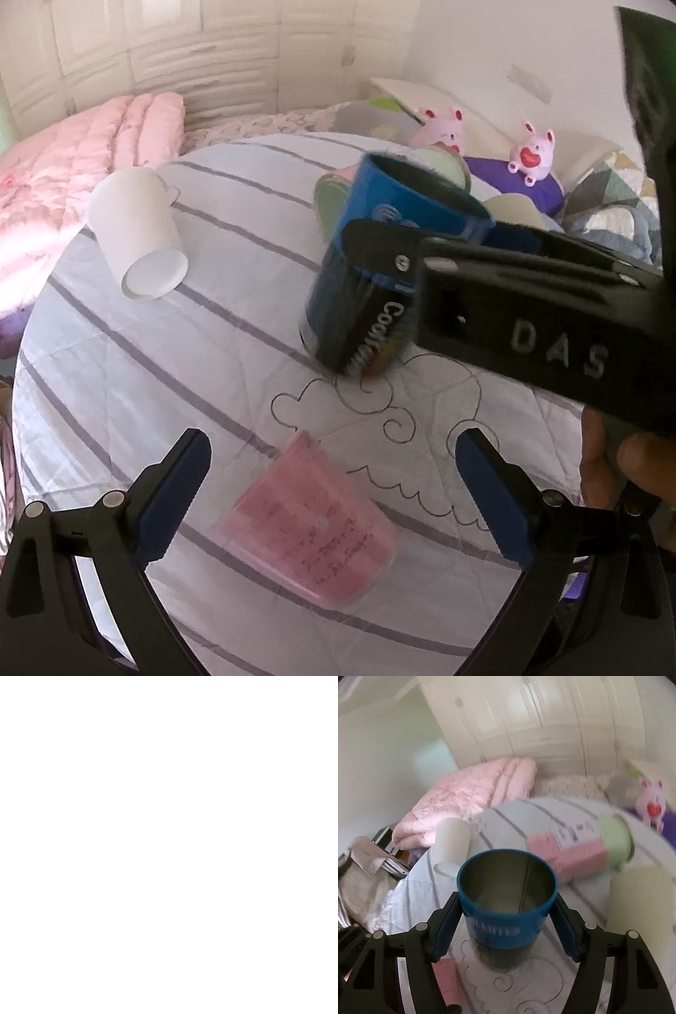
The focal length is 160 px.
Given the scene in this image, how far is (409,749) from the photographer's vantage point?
1937 millimetres

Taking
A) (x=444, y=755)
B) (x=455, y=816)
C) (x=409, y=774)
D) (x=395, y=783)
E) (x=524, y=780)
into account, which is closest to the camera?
(x=455, y=816)

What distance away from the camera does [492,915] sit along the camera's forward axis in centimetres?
7.9

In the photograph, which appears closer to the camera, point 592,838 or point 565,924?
point 565,924

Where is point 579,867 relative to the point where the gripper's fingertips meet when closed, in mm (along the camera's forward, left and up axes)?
(34, -80, 20)

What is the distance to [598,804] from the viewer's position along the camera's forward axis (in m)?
0.28

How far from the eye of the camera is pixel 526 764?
1.22 metres

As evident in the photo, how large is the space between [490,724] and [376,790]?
5.942ft

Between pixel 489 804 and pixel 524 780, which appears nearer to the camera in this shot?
pixel 489 804

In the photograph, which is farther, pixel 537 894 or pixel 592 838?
pixel 592 838

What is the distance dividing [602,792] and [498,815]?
101.5cm

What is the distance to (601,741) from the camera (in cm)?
120.5

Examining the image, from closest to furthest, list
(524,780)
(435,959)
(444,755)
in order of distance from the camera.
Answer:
(435,959), (524,780), (444,755)

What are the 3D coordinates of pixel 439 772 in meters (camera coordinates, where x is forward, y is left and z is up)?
(2.597, 1.252, 1.365)

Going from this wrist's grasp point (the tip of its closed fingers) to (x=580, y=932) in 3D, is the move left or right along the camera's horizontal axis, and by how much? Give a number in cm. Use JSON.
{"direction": "right", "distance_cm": 3.8}

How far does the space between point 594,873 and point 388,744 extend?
2883mm

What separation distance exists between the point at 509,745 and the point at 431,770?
1.64 meters

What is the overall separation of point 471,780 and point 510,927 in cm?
118.1

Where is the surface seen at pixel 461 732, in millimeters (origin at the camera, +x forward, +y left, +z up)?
(1545, 539, 1373)

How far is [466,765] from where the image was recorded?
6.173 ft

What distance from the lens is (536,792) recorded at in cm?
123.3

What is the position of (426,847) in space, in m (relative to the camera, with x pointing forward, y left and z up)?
(0.982, 0.538, -0.011)

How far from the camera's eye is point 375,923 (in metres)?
0.54

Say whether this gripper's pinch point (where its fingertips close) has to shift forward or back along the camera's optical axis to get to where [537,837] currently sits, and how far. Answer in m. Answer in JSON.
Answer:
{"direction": "forward", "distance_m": 0.055}

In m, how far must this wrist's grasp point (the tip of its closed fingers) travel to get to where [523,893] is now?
0.01

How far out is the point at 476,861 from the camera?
0.381 feet
